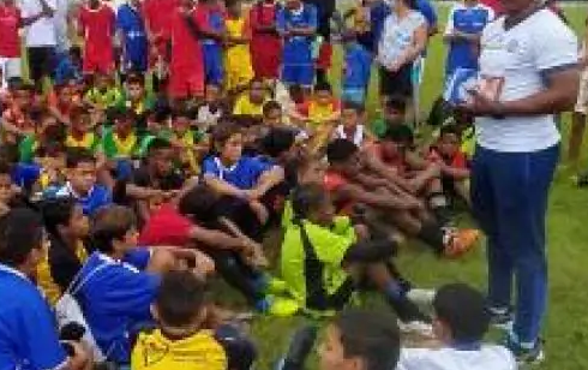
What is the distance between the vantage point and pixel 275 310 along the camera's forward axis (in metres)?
5.94

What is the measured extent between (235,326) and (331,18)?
28.1 ft

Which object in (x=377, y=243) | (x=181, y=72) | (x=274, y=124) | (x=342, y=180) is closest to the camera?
(x=377, y=243)

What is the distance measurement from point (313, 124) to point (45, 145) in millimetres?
3311

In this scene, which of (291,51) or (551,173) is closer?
(551,173)

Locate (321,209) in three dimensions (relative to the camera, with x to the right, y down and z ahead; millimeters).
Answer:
(171, 165, 5915)

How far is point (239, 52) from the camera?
38.6 feet

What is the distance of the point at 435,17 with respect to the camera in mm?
12262

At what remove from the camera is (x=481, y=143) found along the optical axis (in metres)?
4.94

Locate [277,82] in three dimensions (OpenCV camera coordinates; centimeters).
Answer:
(-25, -148, 1205)

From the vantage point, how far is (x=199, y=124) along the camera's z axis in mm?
9858

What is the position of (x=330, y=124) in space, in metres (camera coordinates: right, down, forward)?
(0.40, -0.71, 9.83)

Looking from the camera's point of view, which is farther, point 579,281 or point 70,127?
point 70,127

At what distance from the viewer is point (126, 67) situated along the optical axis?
12554 mm

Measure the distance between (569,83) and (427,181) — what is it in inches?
143

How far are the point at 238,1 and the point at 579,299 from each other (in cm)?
688

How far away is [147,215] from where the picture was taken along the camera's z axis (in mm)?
6998

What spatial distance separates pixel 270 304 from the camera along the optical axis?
19.7 feet

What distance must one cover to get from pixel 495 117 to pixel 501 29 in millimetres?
483

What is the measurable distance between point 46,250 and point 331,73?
12346 mm

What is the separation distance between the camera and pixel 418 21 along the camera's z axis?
1091 centimetres

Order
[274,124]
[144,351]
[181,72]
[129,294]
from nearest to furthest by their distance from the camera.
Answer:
[144,351] → [129,294] → [274,124] → [181,72]

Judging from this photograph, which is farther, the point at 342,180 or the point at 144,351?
the point at 342,180
